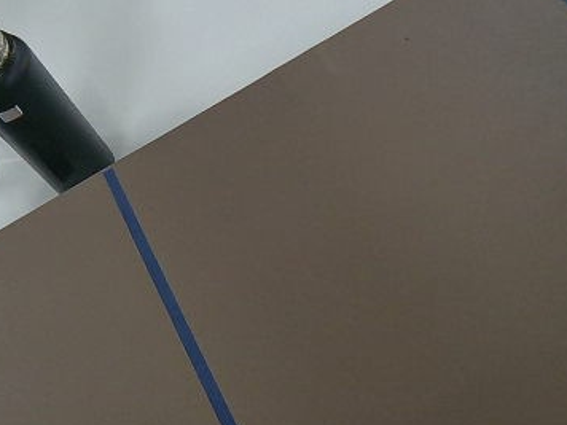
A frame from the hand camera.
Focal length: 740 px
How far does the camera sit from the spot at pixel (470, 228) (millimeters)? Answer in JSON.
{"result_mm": 546}
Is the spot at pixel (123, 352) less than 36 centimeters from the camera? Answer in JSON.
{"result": false}
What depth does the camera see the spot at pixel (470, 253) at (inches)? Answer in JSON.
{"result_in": 21.1}
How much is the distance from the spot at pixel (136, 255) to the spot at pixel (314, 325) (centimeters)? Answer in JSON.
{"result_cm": 16.2}
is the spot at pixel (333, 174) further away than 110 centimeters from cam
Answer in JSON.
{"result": false}
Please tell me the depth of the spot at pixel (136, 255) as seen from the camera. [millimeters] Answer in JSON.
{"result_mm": 598}
